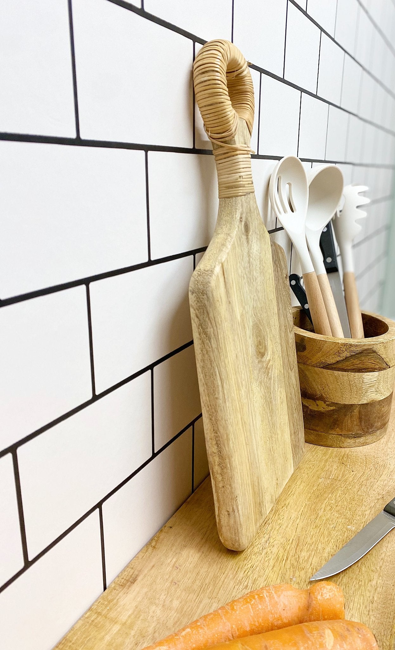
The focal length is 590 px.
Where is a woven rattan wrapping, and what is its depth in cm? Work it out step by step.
Pixel: (226, 112)
Endpoints: (217, 40), (236, 195)
Span in the image = √((236 − 217)² + (195 − 40)²) = 156 px
Real span ≈ 12.0 cm
Depth = focal length × real span ÷ span in the image = 590 × 12.0 ÷ 156 = 45.4 cm
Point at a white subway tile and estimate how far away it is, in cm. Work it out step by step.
Pixel: (84, 460)
Endpoints: (25, 528), (150, 373)
Span in the image = √((150 − 25)² + (528 − 373)²) = 199 px
Real span ≈ 13.3 cm
Depth = focal length × real span ÷ span in the image = 590 × 13.3 ÷ 199 = 39.4 cm
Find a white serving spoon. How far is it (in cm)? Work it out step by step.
Pixel: (295, 227)
Endpoints: (282, 160), (326, 335)
Span in the image = √((326 − 282)² + (335 − 160)²) = 180 px
Real span ≈ 19.0 cm
Depth = focal length × real span ÷ span in the image = 590 × 19.0 ÷ 180 = 62.3 cm
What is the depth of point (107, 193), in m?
0.38
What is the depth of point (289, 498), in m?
0.53
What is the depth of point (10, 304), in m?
0.33
